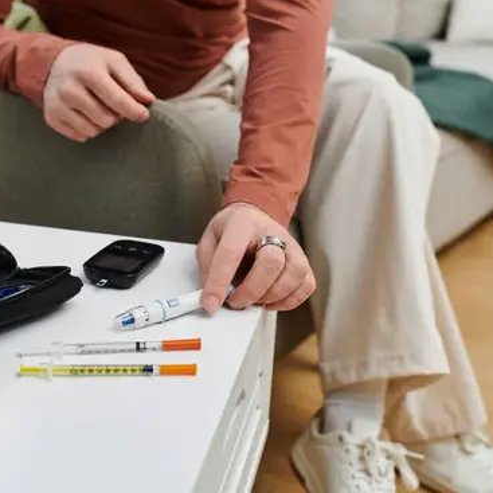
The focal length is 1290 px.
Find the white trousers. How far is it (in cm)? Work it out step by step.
Location: (368, 241)
Endpoints: (245, 42), (446, 434)
Size in the image = sqrt((446 - 245)^2 + (434 - 42)^2) = 441 px
True size: about 48.1 cm
Depth = focal length * true size / size in the image = 1290 * 48.1 / 441 = 140.7 cm
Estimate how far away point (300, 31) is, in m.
1.30
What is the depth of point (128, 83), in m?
1.27
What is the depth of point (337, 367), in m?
1.42
